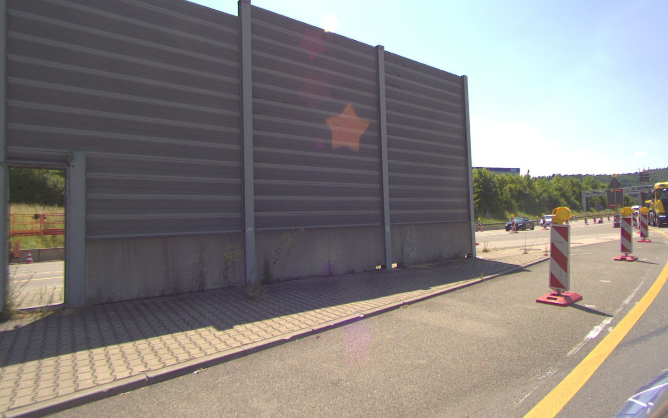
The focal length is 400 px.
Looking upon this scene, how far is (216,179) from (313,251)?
2.66m

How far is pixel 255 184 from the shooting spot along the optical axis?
8.23m

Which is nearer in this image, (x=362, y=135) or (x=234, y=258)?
(x=234, y=258)

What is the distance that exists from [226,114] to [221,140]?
1.75ft

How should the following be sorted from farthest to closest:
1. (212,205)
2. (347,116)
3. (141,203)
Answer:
(347,116), (212,205), (141,203)

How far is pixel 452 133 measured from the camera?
500 inches

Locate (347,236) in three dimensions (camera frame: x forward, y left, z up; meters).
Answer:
(9.66, -0.32, -0.64)

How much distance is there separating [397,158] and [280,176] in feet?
12.6

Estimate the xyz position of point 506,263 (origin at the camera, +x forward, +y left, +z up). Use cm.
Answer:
(1075, -458, -138)

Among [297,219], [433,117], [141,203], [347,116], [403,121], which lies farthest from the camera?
[433,117]

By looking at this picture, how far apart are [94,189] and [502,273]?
8447 mm

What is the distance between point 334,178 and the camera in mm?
9574

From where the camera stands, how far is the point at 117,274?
6.44 metres

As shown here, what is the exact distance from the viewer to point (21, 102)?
578cm

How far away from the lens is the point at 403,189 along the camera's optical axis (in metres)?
11.1

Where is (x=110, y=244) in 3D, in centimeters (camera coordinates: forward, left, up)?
(641, 364, -56)

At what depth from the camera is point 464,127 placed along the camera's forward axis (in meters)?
13.1

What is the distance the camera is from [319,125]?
30.7 ft

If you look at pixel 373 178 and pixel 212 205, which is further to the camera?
pixel 373 178

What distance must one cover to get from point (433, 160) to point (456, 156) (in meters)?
1.26

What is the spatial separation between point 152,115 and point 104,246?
2.32m

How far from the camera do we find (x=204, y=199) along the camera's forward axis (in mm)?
7522
